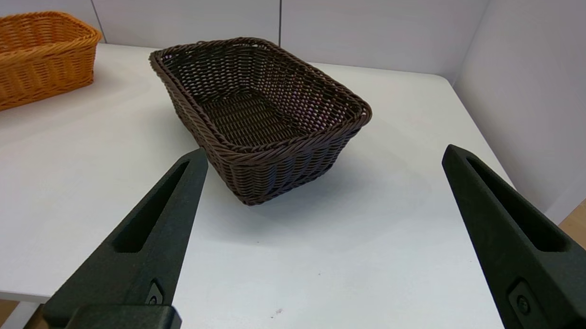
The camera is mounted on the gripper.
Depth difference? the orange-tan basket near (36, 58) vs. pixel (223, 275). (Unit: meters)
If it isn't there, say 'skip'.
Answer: 0.203 meters.
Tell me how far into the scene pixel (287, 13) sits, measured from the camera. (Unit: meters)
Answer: 0.726 meters.
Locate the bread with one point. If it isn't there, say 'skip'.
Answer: skip
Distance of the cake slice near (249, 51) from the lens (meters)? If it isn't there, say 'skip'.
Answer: skip
